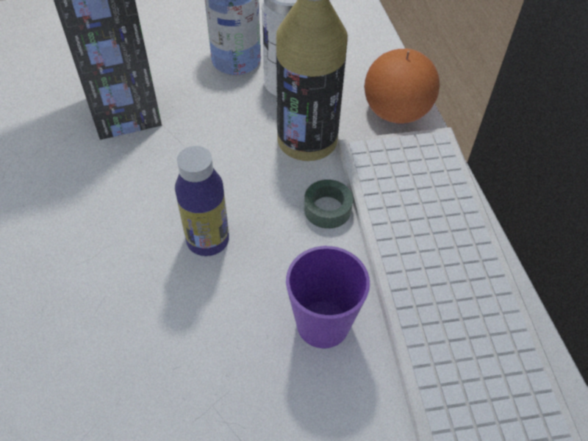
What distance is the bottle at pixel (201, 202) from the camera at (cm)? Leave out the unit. 56.9
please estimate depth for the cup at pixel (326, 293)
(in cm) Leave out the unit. 59.6
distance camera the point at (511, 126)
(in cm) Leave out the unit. 124.4
